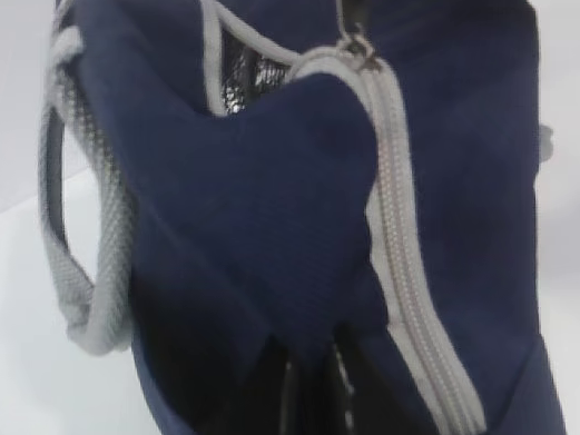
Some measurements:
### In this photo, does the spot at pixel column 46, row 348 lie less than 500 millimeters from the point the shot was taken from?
Yes

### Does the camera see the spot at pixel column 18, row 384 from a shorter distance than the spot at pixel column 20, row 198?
Yes

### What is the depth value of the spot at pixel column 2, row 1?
Approximately 401 millimeters

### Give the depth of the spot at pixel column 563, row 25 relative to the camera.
Approximately 617 millimeters

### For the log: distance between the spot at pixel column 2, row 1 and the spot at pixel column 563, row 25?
Approximately 561 millimeters

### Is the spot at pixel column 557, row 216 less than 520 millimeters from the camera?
Yes

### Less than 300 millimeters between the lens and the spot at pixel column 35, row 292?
No

